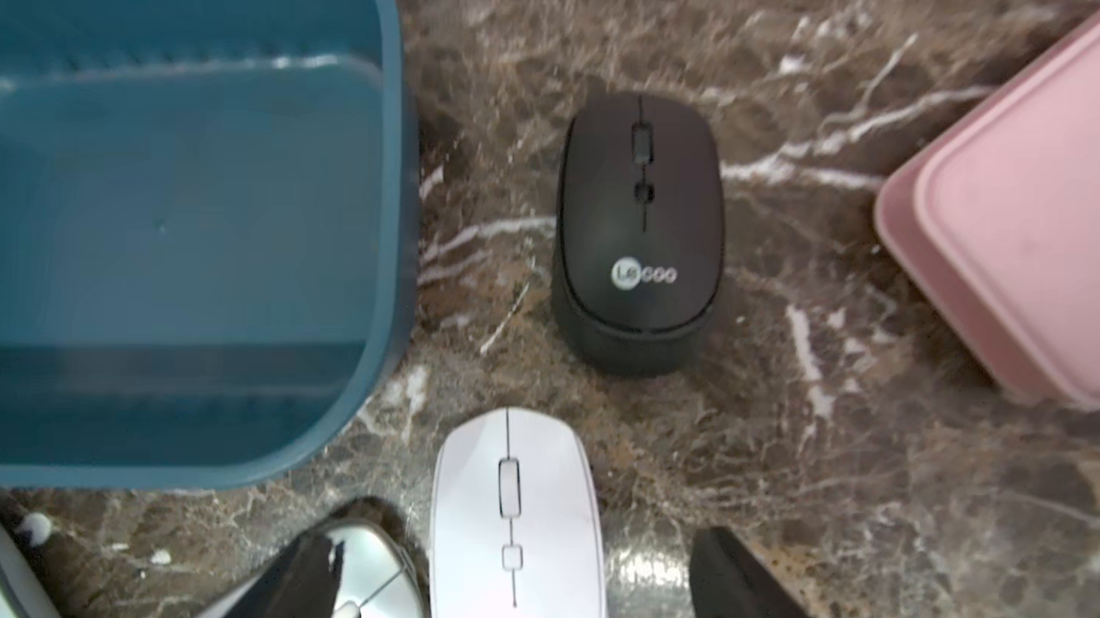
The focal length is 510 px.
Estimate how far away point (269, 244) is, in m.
0.211
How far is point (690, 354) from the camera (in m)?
0.175
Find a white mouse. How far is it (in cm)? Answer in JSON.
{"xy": [518, 564], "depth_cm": 16.3}
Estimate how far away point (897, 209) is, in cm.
17.7
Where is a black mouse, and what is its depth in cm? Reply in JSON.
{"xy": [638, 192], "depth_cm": 17.3}
